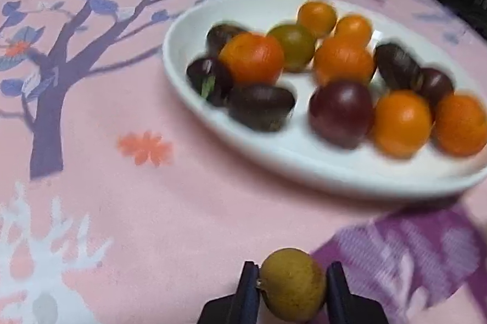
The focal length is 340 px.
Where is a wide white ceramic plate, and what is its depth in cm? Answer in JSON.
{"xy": [328, 169], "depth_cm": 14.5}
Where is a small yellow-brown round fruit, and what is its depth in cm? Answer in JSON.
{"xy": [291, 278], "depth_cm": 11.2}
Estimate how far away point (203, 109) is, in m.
0.154
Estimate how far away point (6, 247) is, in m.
0.118
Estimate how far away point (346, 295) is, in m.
0.101
